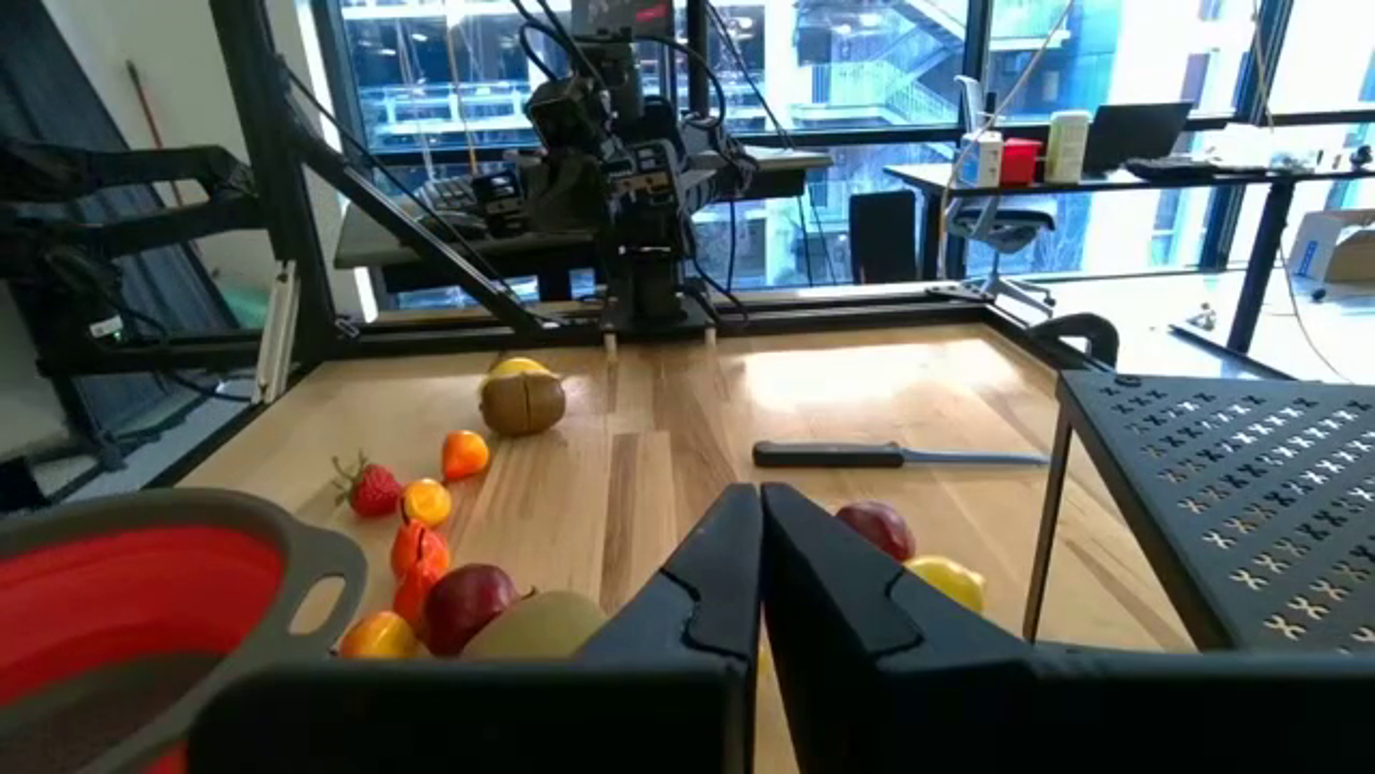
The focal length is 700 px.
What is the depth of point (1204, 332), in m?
3.170
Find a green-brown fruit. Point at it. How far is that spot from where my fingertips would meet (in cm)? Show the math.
Where the fingertips would meet: pixel (768, 506), depth ≈ 10.9 cm
Green-brown fruit: pixel (523, 396), depth ≈ 54.4 cm
Ahead = object depth − fingertip depth = 54.4 − 10.9 = 43.5 cm
Right of the fingertips ≈ -15.0 cm
Down from the fingertips ≈ -1.2 cm
Straight-line distance = √(ahead² + right² + down²) = √(43.5² + (-15.0)² + (-1.2)²) = 46.0 cm
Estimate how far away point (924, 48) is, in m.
3.471
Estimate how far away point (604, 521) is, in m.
0.442
